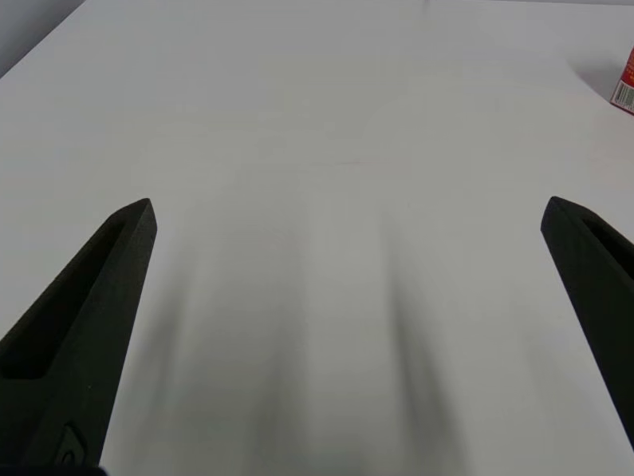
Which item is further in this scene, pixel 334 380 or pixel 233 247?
pixel 233 247

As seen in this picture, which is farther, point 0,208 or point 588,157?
point 588,157

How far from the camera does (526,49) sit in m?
0.476

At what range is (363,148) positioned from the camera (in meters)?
0.340

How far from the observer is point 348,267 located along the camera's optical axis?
0.845 feet

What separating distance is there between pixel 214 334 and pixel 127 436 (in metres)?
0.054

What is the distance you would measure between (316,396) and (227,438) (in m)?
0.037

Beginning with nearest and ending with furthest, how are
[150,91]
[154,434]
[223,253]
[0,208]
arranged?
[154,434] < [223,253] < [0,208] < [150,91]

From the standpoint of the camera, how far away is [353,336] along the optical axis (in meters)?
0.226

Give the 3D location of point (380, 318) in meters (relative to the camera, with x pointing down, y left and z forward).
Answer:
(0.036, -0.028, 0.233)

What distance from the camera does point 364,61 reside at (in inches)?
17.56

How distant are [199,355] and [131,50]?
1.116 feet

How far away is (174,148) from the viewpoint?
0.337 metres

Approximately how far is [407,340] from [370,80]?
0.260 m

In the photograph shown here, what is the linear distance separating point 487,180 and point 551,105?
128mm

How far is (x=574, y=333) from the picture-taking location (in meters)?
0.229

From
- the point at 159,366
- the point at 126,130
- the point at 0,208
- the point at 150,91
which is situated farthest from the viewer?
the point at 150,91

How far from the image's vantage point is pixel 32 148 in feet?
1.090

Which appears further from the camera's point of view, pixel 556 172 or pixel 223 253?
pixel 556 172

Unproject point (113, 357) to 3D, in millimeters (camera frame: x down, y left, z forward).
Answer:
(22, 37, 93)

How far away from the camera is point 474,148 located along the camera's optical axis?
0.343 meters

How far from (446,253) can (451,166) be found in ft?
0.274

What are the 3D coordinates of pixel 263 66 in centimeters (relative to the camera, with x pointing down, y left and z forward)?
(-14.4, 4.5, 43.3)
